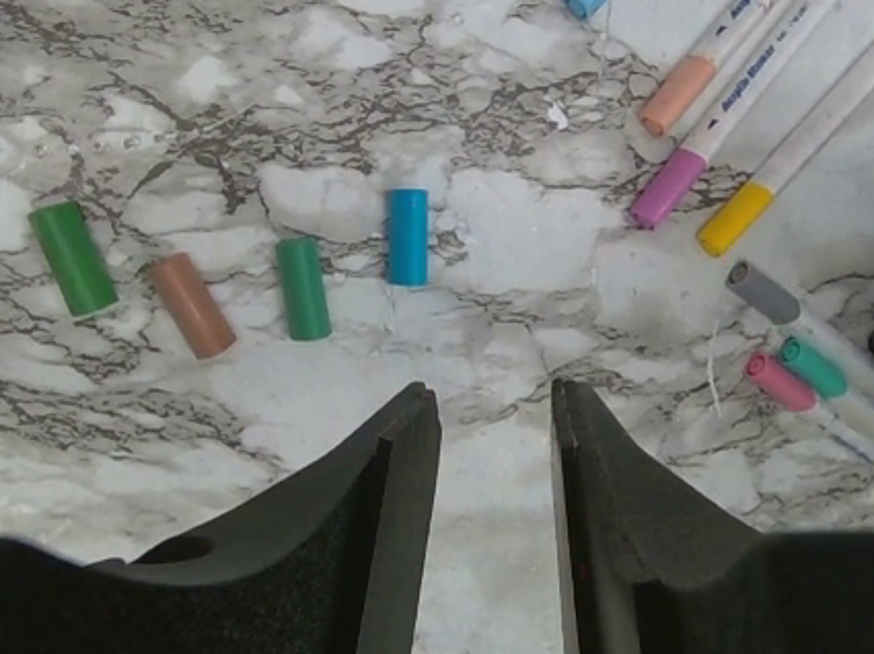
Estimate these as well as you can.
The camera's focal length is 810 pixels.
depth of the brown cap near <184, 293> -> About 22.8 centimetres.
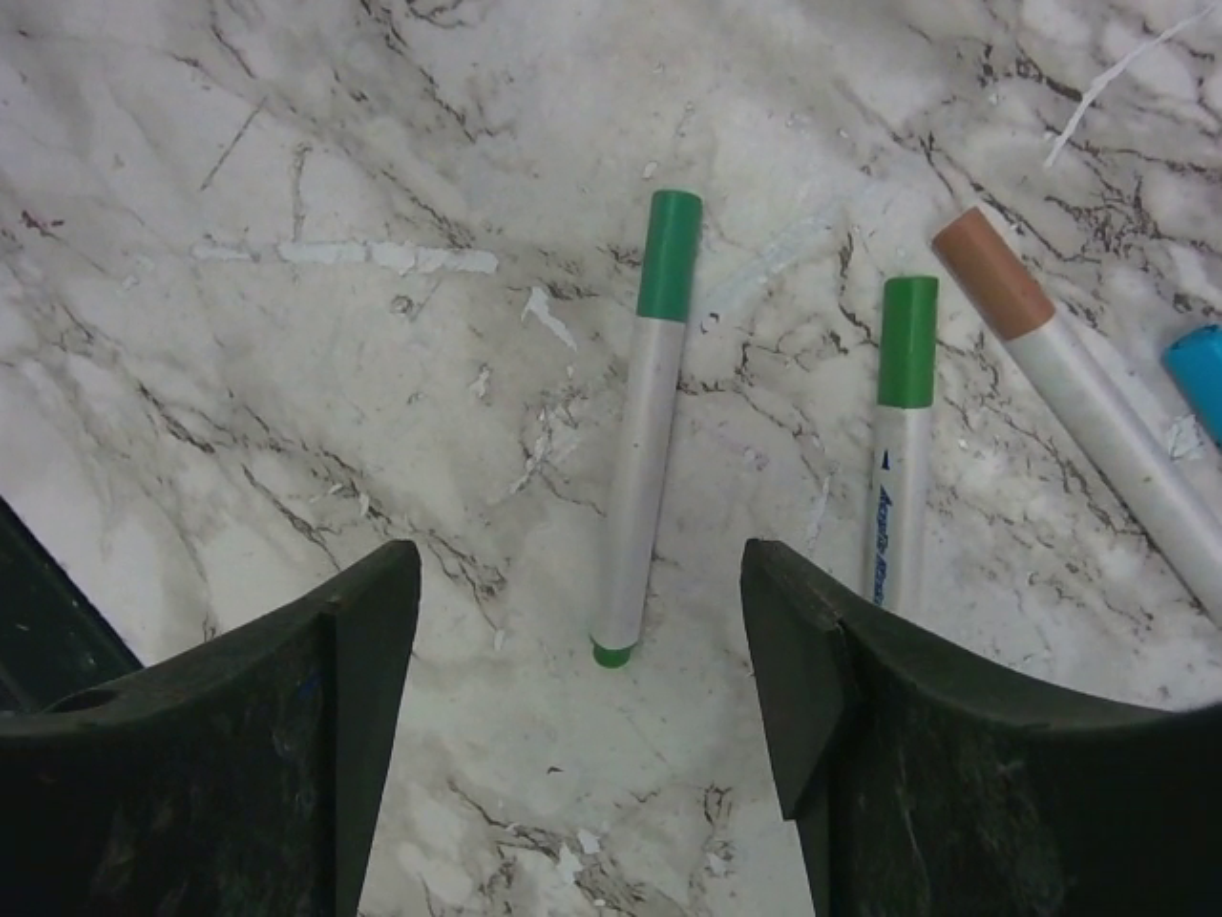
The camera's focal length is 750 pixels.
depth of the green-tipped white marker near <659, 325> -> About 18.5 centimetres.
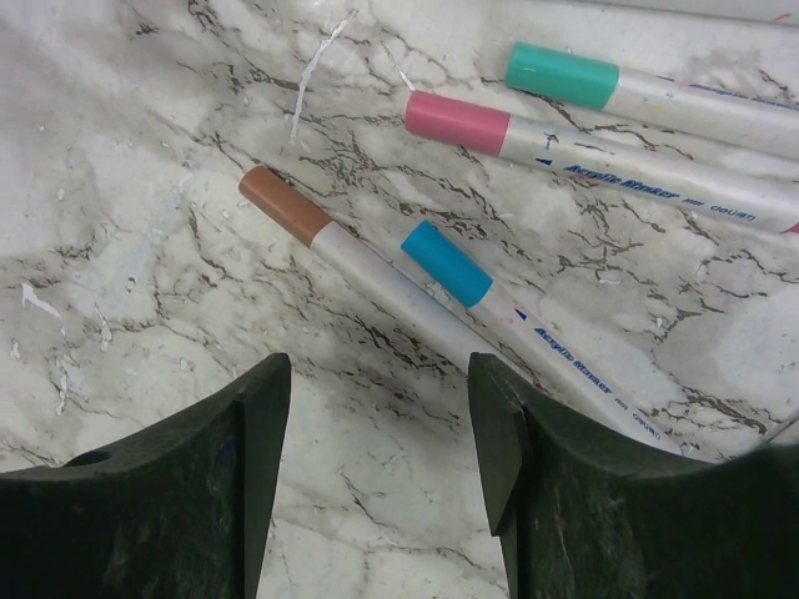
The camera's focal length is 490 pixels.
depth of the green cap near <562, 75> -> About 13.7 centimetres.
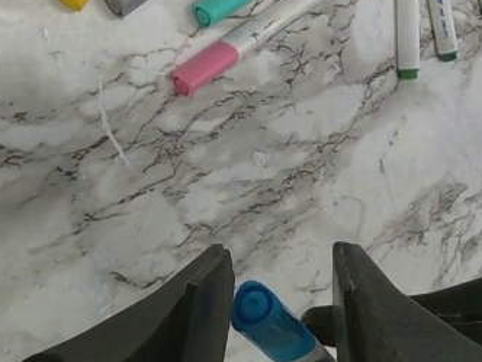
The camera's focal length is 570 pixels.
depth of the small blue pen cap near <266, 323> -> About 14.2 centimetres.
